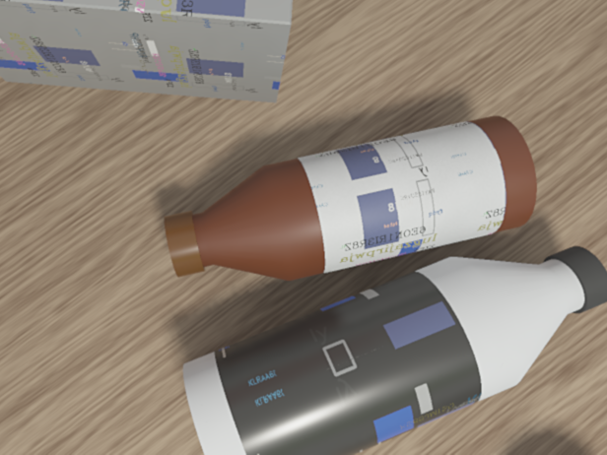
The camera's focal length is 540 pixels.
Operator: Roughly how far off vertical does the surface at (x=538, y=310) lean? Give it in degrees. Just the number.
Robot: 64
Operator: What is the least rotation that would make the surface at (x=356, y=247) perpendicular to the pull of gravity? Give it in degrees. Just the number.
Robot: 47
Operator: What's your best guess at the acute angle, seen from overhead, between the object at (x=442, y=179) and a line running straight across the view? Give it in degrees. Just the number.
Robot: 14
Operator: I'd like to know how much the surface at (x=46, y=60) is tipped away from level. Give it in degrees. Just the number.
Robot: 90
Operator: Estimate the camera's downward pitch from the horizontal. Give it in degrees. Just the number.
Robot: 81
